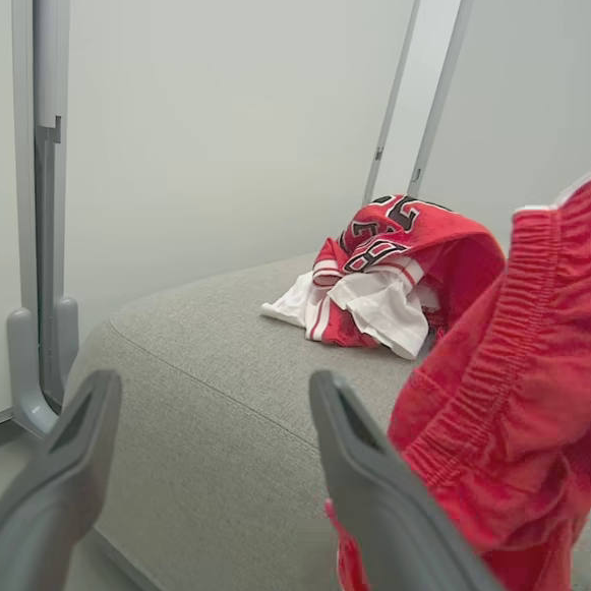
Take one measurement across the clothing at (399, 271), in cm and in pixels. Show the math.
Physical span: about 14.8 cm
Edge pixels: (330, 342), (457, 213)
Apparent span = sqrt((457 - 330)^2 + (342 - 213)^2) = 181 px
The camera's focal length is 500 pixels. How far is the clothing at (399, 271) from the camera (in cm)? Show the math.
Depth = focal length * physical span / apparent span = 500 * 14.8 / 181 = 40.9 cm
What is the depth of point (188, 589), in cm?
44.7
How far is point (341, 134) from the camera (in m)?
1.196
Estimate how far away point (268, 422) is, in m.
0.379
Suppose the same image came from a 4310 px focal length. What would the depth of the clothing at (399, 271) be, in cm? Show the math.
Depth = focal length * physical span / apparent span = 4310 * 14.8 / 181 = 352.4 cm
